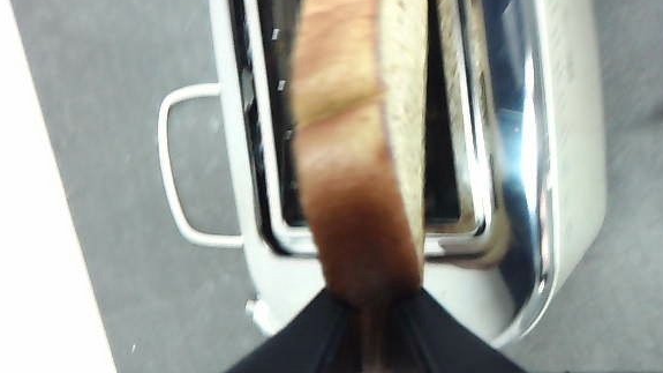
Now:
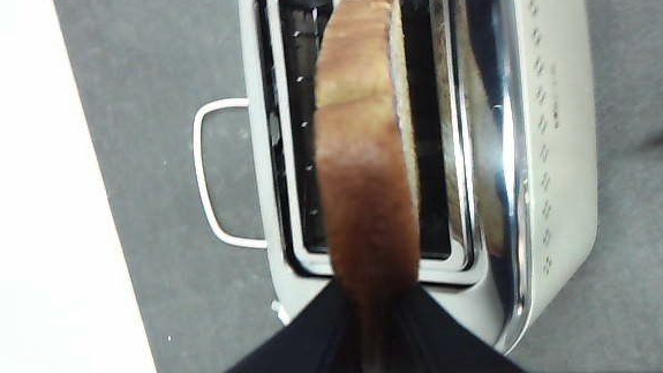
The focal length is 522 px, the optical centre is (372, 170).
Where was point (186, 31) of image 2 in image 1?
[150, 16]
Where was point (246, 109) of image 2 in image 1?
[217, 97]
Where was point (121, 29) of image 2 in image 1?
[80, 17]
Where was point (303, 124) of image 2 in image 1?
[281, 86]
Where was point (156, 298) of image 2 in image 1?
[121, 308]
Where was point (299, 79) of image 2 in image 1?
[275, 36]
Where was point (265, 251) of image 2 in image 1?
[240, 249]
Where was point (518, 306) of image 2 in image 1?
[541, 282]
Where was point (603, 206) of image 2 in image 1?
[609, 184]
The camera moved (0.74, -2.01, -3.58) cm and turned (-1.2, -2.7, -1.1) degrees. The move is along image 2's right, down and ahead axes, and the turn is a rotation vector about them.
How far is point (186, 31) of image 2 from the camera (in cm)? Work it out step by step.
Match in image 1: (150, 16)
Lens distortion: small
Corrected for the turn = (150, 16) rotated by (1.2, 2.7, 1.1) degrees = (180, 3)
Shift in y = 3 − 31 = -28 px
Pixels from centre = 3 − 170 = -167 px
Depth = (focal length × move down − pixels from centre × move ahead) / shift = (522 × (-2.01) − (-167) × (-3.58)) / (-28) = (-1049.22 − 597.86) / (-28) = -1647.08 / (-28) = 58.8 cm
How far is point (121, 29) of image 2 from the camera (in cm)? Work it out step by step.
Match in image 1: (80, 17)
Lens distortion: small
Corrected for the turn = (80, 17) rotated by (1.2, 2.7, 1.1) degrees = (113, 4)
Shift in y = 4 − 29 = -25 px
Pixels from centre = 4 − 170 = -166 px
Depth = (focal length × move down − pixels from centre × move ahead) / shift = (522 × (-2.01) − (-166) × (-3.58)) / (-25) = (-1049.22 − 594.28) / (-25) = -1643.5 / (-25) = 65.7 cm
